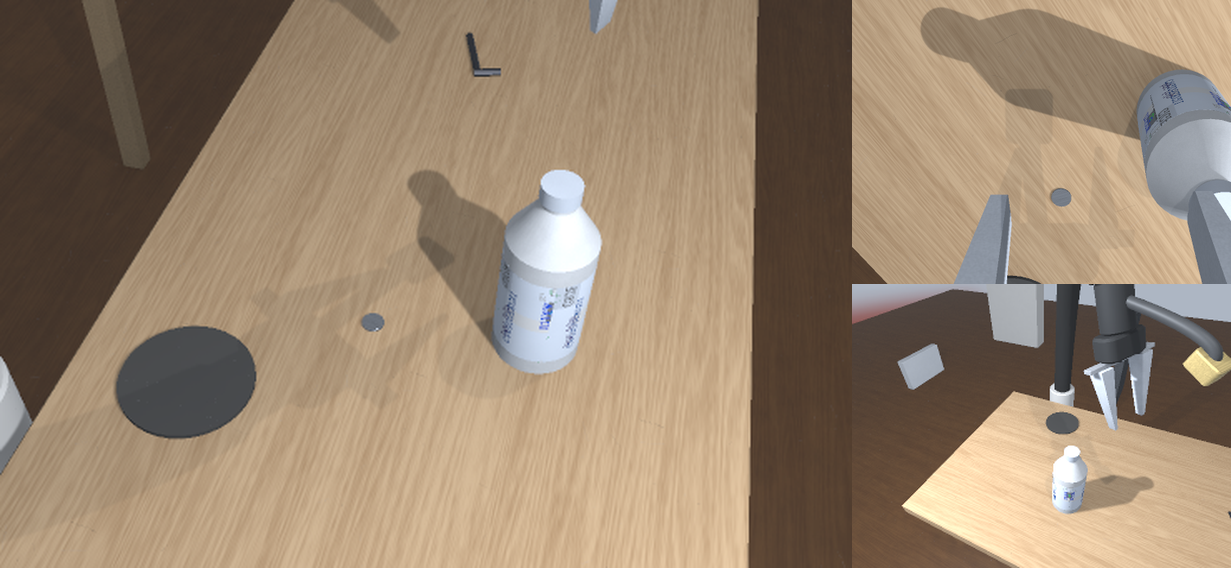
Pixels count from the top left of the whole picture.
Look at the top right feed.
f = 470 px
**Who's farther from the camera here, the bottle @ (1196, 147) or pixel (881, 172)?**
Pixel (881, 172)

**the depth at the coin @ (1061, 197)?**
43.0 centimeters

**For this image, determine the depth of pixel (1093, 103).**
39.3 centimeters

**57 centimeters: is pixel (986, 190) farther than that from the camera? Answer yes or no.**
No

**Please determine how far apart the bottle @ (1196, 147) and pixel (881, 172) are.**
30.5 centimeters

